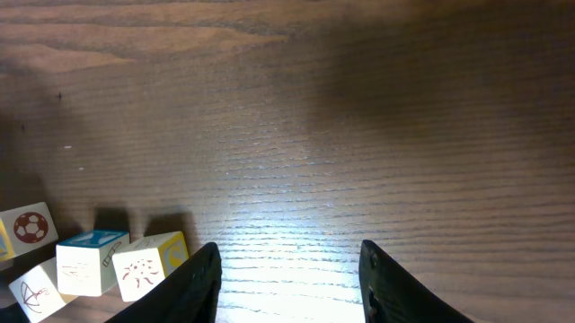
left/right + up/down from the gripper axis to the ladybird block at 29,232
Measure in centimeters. You'd move 17.0 centimeters left and 5.3 centimeters down.
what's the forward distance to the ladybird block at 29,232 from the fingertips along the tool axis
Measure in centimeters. About 8.1 centimeters, forward only.
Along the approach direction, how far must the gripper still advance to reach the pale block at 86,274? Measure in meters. Still 0.057 meters.
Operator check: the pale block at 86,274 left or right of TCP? From what I can see, left.
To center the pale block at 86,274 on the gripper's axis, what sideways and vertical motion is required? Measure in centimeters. The gripper should go 12.0 centimeters left and 6.4 centimeters down.
